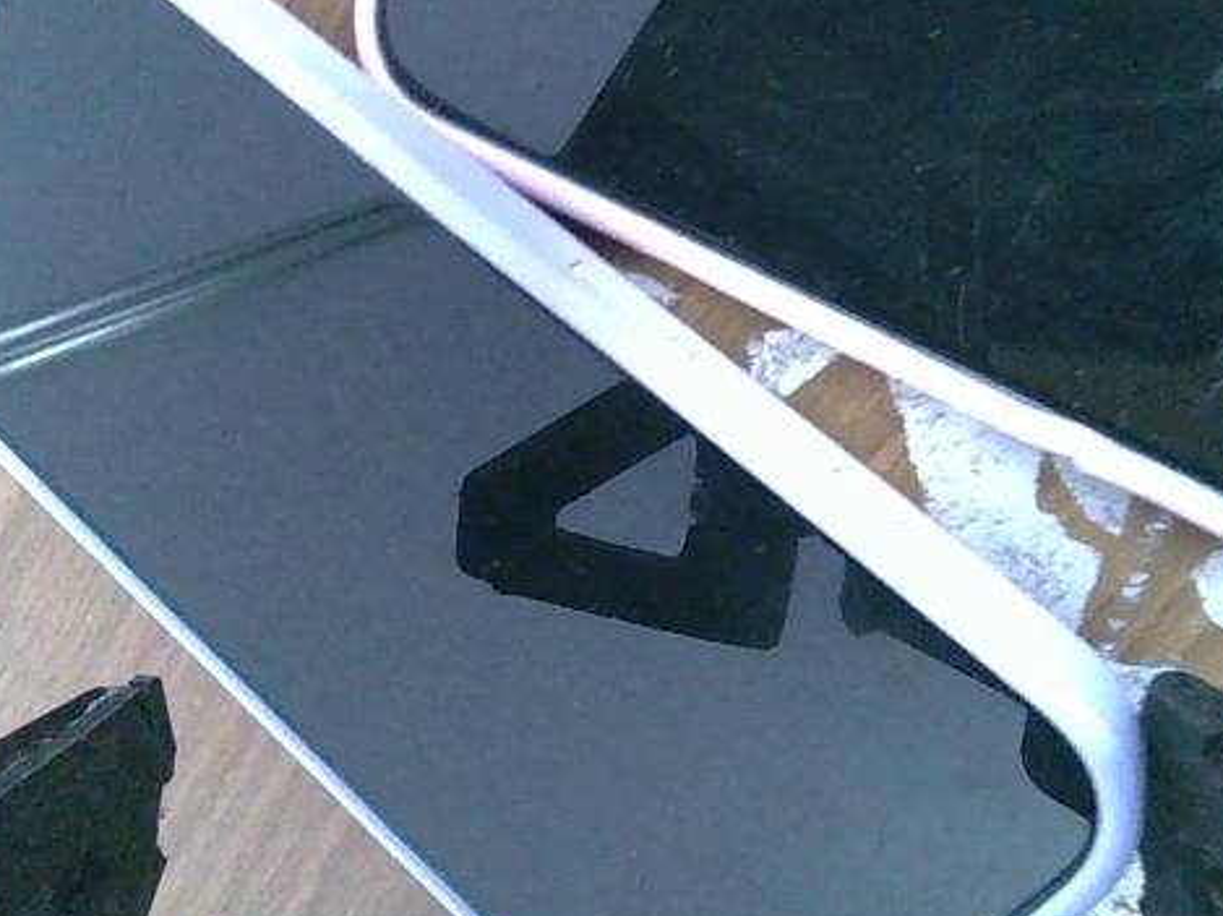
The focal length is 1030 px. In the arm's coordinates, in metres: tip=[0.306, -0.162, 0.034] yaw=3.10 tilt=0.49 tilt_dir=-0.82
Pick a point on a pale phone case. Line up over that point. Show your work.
Pale phone case: at (585, 277)
Where the gripper would land: (670, 708)
Gap right in the picture ≈ -0.007 m
Gap up in the picture ≈ 0.043 m
Picture right, in the arm's axes = (cos(yaw), sin(yaw)) = (cos(3.10), sin(3.10)) = (-0.999, 0.042)
Picture up, in the arm's axes = (-sin(yaw), cos(yaw)) = (-0.042, -0.999)
Move = gap right · picture right + gap up · picture up = -0.007 · (-0.999, 0.042) + 0.043 · (-0.042, -0.999) = (0.005, -0.043) m
Goal = tip + move = (0.306, -0.162) + (0.005, -0.043) = (0.311, -0.205) m
Distance to move = √(0.005² + (-0.043)²) = 0.043 m
Lined up already (within 0.02 m)? 0.043 ≥ 0.02, so no
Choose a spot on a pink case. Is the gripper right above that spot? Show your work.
Pink case: at (379, 3)
Where the gripper would land: (670, 708)
Gap right in the picture ≈ -0.032 m
Gap up in the picture ≈ 0.072 m
Picture right, in the arm's axes = (cos(yaw), sin(yaw)) = (cos(3.10), sin(3.10)) = (-0.999, 0.042)
Picture up, in the arm's axes = (-sin(yaw), cos(yaw)) = (-0.042, -0.999)
Move = gap right · picture right + gap up · picture up = -0.032 · (-0.999, 0.042) + 0.072 · (-0.042, -0.999) = (0.029, -0.073) m
Goal = tip + move = (0.306, -0.162) + (0.029, -0.073) = (0.335, -0.235) m
Distance to move = √(0.029² + (-0.073)²) = 0.079 m
Lined up (within 0.02 m)? 0.079 ≥ 0.02, so no
